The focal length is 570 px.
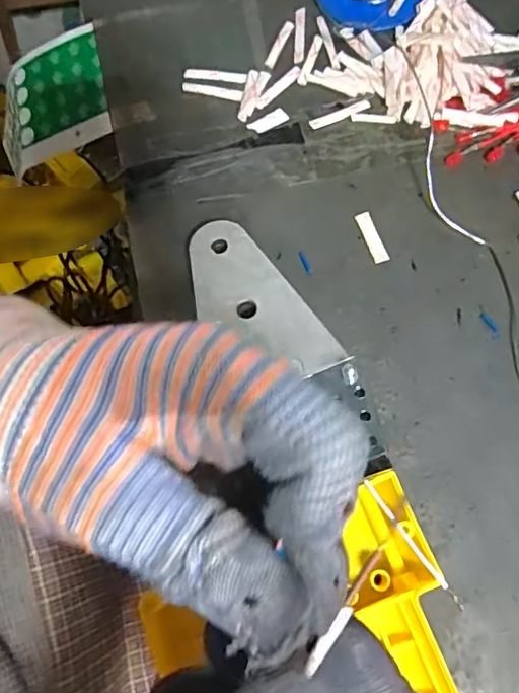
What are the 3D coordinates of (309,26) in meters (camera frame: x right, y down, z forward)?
(0.029, -0.179, 0.323)

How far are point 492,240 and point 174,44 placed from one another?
203 millimetres

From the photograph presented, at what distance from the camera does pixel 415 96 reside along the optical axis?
30.3cm

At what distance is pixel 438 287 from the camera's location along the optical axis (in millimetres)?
279

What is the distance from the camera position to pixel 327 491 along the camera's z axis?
0.126m

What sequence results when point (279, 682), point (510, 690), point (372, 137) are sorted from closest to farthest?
point (279, 682) < point (510, 690) < point (372, 137)

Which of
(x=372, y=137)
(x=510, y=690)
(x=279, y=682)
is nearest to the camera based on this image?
(x=279, y=682)

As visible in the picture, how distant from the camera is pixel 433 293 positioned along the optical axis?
27.9 centimetres

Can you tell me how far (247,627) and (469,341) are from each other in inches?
7.67

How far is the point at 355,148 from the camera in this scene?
30.2 cm

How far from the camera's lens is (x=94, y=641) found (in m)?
0.321

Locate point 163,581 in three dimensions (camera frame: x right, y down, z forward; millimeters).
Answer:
(-21, 53, 128)

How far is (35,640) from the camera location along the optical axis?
0.287 metres

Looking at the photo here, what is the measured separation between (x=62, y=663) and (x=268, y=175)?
272 mm

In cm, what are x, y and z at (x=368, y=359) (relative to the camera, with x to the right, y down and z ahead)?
(5.2, 0.7, 27.0)

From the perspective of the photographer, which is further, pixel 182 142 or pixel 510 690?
pixel 182 142

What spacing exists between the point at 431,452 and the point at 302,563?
0.151 metres

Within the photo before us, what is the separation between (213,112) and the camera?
31.1cm

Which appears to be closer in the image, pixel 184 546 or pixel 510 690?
pixel 184 546

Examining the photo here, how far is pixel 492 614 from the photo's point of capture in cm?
24.1

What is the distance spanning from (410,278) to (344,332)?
0.044 metres

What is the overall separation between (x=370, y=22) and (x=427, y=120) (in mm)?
68

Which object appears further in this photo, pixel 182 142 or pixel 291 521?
pixel 182 142
